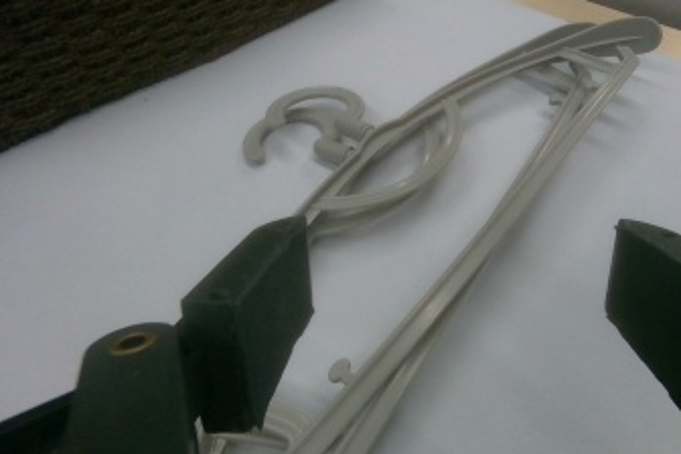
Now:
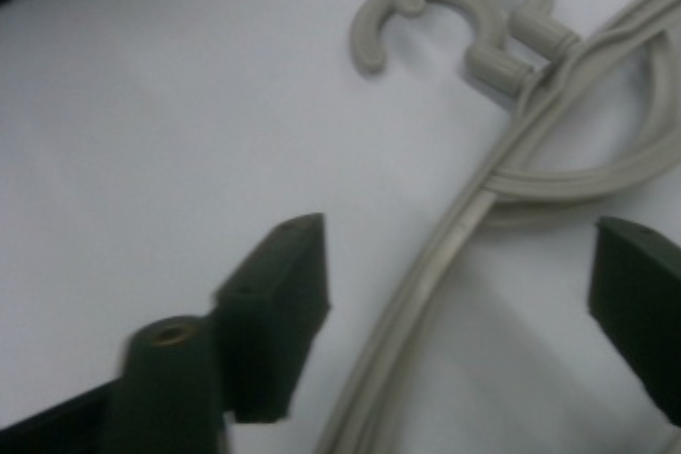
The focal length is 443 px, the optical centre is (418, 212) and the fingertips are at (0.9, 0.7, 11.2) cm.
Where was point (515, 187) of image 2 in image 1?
[333, 206]
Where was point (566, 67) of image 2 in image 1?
[363, 140]
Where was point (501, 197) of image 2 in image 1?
[327, 214]
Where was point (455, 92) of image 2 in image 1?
[310, 170]
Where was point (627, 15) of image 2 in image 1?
[405, 113]
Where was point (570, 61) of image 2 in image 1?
[366, 137]
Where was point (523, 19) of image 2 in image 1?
[342, 120]
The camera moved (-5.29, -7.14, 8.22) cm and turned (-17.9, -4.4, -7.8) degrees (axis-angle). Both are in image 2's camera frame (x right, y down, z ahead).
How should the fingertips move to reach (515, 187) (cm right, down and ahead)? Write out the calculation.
Match in image 1: (333, 206)
Lens distortion: small
Without the rotation = (333, 206) rotated by (17.9, 4.4, 7.8) degrees = (375, 54)
Parallax in x = 375 − 515 = -140 px
Pixels from centre = 375 − 418 = -43 px
Depth = (focal length × move right − pixels from centre × move ahead) / parallax = (443 × (-5.29) − (-43) × 8.22) / (-140) = (-2343.47 − (-353.46)) / (-140) = -1990.01 / (-140) = 14.2 cm
Right of the camera = (x − centre x) × depth / focal length = (515 − 418) × 14.2 / 443 = 3.1 cm
Down from the camera = (y − centre y) × depth / focal length = (187 − 212) × 14.2 / 443 = -0.8 cm
Offset = (right, down, depth) − fingertips = (3.1, -0.8, 14.2) − (0.9, 0.7, 11.2) = (2.2, -1.5, 3.0) cm
Would the fingertips close on that exact spot? no
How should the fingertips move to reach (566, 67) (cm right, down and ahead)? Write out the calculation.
Match in image 1: (363, 140)
Lens distortion: small
Without the rotation = (363, 140) rotated by (17.9, 4.4, 7.8) degrees = (415, -19)
Parallax in x = 415 − 566 = -151 px
Pixels from centre = 415 − 418 = -3 px
Depth = (focal length × move right − pixels from centre × move ahead) / parallax = (443 × (-5.29) − (-3) × 8.22) / (-151) = (-2343.47 − (-24.66)) / (-151) = -2318.81 / (-151) = 15.4 cm
Right of the camera = (x − centre x) × depth / focal length = (566 − 418) × 15.4 / 443 = 5.1 cm
Down from the camera = (y − centre y) × depth / focal length = (67 − 212) × 15.4 / 443 = -5.0 cm
Offset = (right, down, depth) − fingertips = (5.1, -5.0, 15.4) − (0.9, 0.7, 11.2) = (4.2, -5.7, 4.2) cm
Would the fingertips close on that exact spot? no
